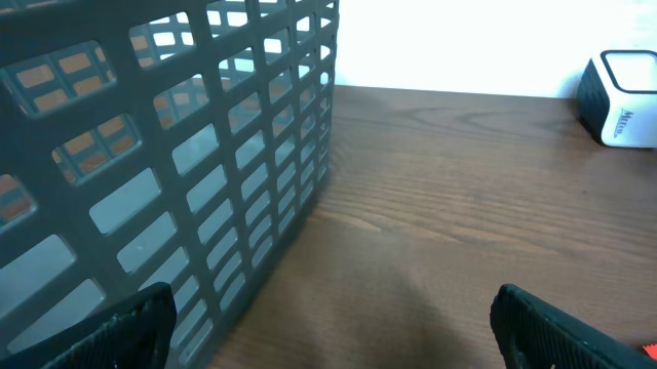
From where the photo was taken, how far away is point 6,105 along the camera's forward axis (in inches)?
3.03

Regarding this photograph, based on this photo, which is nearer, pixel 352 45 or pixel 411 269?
pixel 411 269

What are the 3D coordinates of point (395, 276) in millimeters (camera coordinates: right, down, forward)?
(55, 78, 283)

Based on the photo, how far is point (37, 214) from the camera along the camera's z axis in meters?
0.090

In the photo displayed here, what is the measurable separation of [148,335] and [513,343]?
3.73 inches

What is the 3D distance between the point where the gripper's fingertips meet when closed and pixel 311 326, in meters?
0.173

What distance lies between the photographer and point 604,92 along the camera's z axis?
40.9cm

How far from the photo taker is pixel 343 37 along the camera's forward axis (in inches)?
22.10

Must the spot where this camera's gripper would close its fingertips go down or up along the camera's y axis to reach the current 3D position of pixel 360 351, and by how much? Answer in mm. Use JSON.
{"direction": "down", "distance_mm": 84}

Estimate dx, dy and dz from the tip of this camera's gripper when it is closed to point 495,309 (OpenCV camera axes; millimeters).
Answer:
(48, 2, 0)

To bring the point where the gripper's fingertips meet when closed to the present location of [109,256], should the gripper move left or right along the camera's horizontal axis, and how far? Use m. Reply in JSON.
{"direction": "left", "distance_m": 0.077}

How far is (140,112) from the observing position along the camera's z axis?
0.111 meters

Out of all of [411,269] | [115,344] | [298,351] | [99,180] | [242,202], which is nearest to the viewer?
[115,344]

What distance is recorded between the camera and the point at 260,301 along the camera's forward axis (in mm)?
269

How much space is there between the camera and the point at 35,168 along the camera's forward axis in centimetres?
8.6

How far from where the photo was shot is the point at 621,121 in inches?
15.69

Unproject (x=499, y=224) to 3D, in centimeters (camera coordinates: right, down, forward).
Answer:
(16.5, 3.9, 32.4)

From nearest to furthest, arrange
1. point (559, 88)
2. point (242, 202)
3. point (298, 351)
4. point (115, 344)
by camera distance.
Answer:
point (115, 344), point (242, 202), point (298, 351), point (559, 88)

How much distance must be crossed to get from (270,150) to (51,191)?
126 mm

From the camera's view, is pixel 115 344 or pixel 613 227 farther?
pixel 613 227

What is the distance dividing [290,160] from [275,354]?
0.139 metres

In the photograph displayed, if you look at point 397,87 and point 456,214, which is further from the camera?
point 397,87

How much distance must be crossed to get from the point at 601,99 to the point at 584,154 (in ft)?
0.244

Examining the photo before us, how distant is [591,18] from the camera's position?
46.3 cm

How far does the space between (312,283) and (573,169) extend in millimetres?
332

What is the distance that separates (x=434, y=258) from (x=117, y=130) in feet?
1.224

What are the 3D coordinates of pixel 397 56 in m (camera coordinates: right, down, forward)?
(0.112, -0.215, 0.558)
